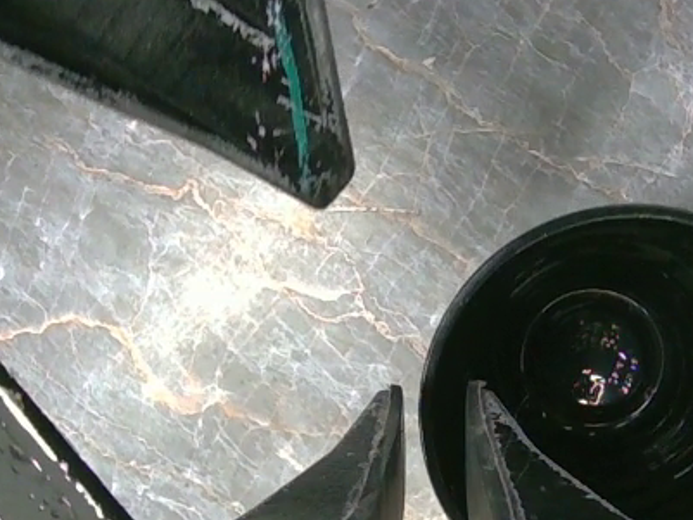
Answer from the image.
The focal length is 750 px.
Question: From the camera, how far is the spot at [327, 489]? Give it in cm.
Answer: 9.2

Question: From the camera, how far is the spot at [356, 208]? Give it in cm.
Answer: 29.1

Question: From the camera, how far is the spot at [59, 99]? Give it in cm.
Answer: 32.1

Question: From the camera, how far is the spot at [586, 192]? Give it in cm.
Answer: 27.0

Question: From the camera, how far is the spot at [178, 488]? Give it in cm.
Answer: 30.8

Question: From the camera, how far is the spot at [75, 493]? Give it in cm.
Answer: 31.9

